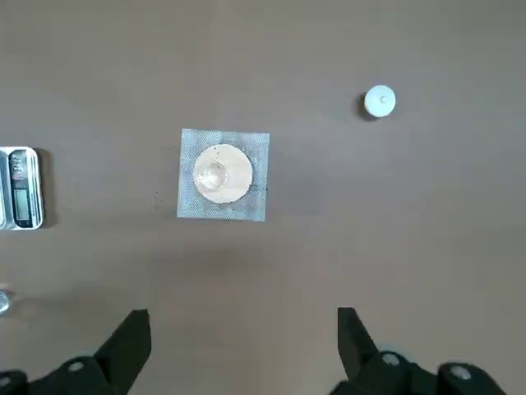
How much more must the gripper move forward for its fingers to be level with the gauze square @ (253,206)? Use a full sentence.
Only counting the approach direction, the gauze square @ (253,206) is forward of the fingertip plane by 30.5 cm.
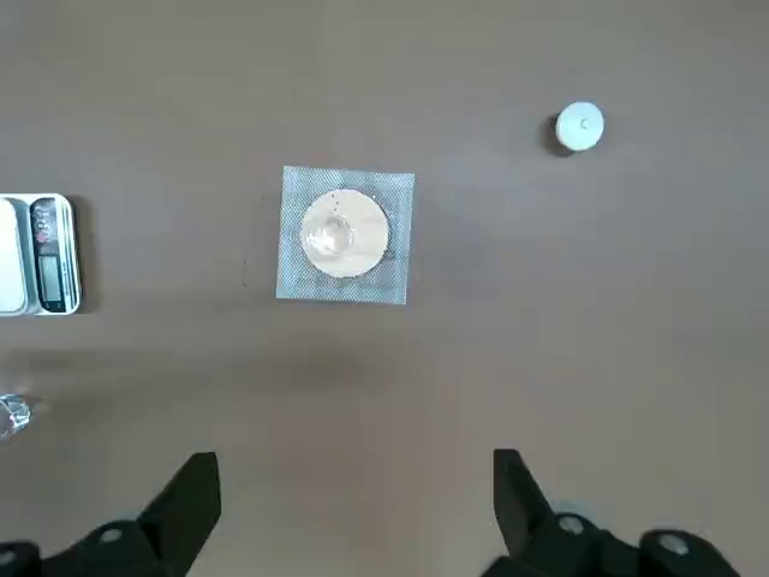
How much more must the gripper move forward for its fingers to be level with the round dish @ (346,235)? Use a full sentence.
Only counting the approach direction, the round dish @ (346,235) is forward of the fingertip plane by 29.0 cm.
